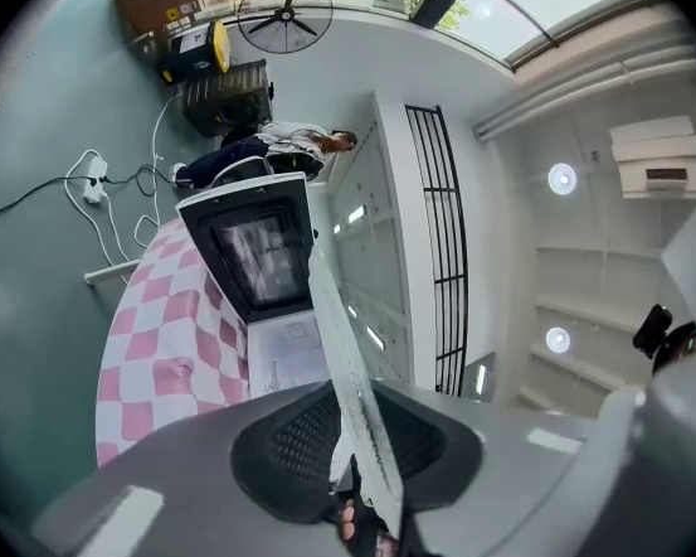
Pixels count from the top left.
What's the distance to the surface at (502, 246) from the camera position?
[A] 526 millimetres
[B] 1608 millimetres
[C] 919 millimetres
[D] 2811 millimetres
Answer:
D
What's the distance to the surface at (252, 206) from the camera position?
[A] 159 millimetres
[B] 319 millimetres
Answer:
B
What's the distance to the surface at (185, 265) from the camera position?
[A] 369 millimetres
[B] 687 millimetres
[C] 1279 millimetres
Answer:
A
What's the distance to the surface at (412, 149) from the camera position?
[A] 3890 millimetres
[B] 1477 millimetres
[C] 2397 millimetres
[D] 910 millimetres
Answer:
C
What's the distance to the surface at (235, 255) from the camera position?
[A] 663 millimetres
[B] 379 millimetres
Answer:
B
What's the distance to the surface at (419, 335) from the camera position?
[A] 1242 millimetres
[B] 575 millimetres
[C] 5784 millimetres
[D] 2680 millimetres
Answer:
D
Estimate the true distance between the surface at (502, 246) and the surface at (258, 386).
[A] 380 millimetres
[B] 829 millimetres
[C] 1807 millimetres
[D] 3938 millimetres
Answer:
D
